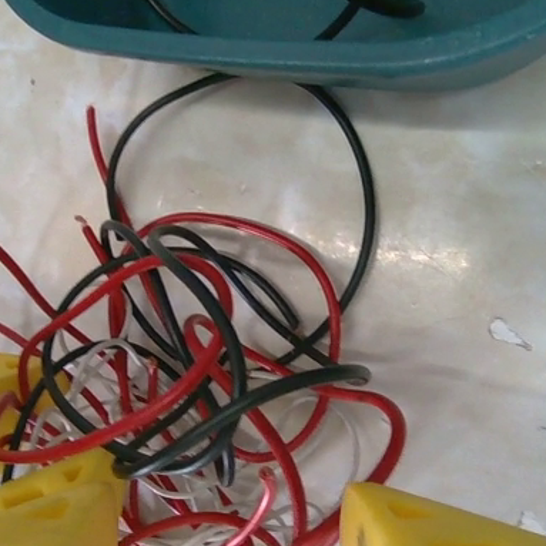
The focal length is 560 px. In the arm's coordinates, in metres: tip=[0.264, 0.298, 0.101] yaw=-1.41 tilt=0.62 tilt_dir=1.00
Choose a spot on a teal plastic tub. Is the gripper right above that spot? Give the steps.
Teal plastic tub: pixel (468, 36)
Spot straight below the gripper: (356, 406)
Offset right in the image ≈ 0.034 m
Offset up in the image ≈ 0.080 m
Image right, in the arm's axes = (cos(yaw), sin(yaw)) = (cos(-1.41), sin(-1.41)) = (0.160, -0.987)
Image up, in the arm's axes = (-sin(yaw), cos(yaw)) = (0.987, 0.160)
Move = offset right × image right + offset up × image up = 0.034 × (0.160, -0.987) + 0.080 × (0.987, 0.160) = (0.084, -0.021) m
Goal = tip + move = (0.264, 0.298) + (0.084, -0.021) = (0.348, 0.277) m
Distance to move = √(0.084² + (-0.021)²) = 0.087 m
Lined up (within 0.02 m)? 0.087 ≥ 0.02, so no
